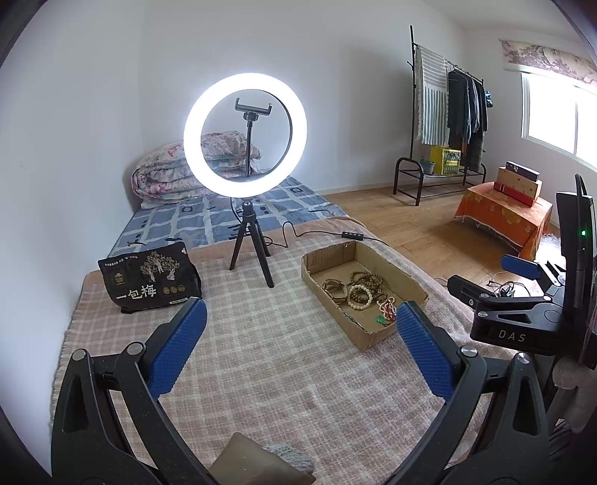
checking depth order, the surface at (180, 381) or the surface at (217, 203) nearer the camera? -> The surface at (180, 381).
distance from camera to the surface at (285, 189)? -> 1264 mm.
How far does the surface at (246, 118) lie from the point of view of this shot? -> 392 mm.
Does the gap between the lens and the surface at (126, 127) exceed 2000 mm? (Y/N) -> N.
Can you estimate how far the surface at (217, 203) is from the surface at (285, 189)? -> 383 mm.
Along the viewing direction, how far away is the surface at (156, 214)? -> 1018 mm.
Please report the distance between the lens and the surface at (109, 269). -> 390 mm.
